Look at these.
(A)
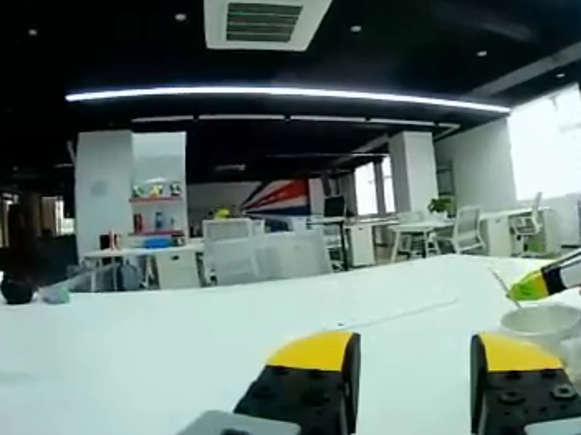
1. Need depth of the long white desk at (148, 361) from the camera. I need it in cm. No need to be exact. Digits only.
52
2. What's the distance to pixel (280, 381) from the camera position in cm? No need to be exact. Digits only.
9
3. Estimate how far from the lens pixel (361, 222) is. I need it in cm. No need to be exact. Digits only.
571
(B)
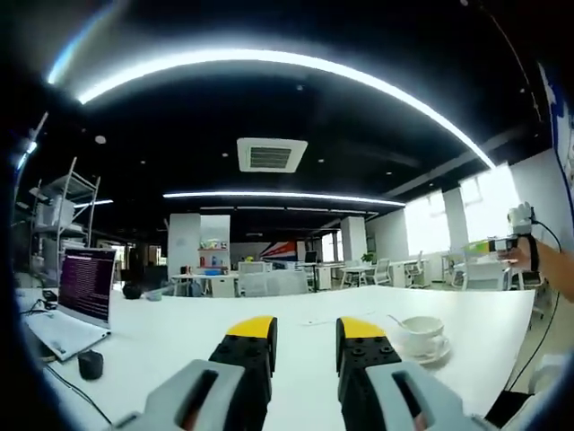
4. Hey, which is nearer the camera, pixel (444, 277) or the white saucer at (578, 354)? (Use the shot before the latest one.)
white saucer at (578, 354)
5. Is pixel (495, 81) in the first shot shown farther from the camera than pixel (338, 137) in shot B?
Yes.
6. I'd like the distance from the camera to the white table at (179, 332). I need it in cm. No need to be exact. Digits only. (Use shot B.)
44
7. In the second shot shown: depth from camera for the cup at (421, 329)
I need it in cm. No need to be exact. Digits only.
31
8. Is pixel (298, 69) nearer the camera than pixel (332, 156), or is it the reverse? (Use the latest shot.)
pixel (298, 69)
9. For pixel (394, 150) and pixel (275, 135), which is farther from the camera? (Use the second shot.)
pixel (394, 150)
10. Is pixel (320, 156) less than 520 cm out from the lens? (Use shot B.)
Yes.
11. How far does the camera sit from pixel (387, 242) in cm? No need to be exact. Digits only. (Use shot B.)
619
